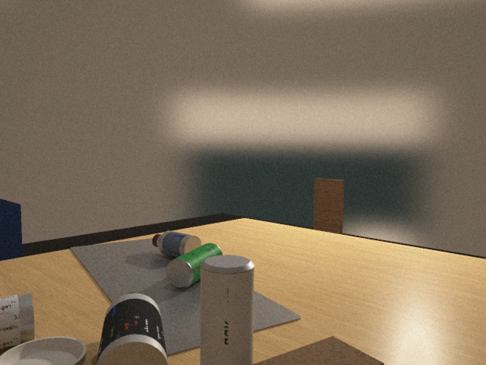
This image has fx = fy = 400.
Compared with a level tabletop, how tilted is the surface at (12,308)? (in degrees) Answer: Around 40 degrees
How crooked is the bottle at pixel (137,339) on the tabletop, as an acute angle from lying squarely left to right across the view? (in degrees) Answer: Around 75 degrees
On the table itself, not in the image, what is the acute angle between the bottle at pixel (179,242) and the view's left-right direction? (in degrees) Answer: Around 37 degrees
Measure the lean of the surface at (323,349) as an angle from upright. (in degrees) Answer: Around 90 degrees
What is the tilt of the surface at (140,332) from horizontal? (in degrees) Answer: Around 14 degrees
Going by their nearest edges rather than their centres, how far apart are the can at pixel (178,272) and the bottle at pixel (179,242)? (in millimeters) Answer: Around 45 mm
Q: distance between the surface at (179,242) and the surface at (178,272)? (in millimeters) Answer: Around 177 mm
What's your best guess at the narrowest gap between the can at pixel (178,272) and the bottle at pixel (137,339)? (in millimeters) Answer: Around 140 mm
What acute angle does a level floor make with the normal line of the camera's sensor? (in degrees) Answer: Around 5 degrees
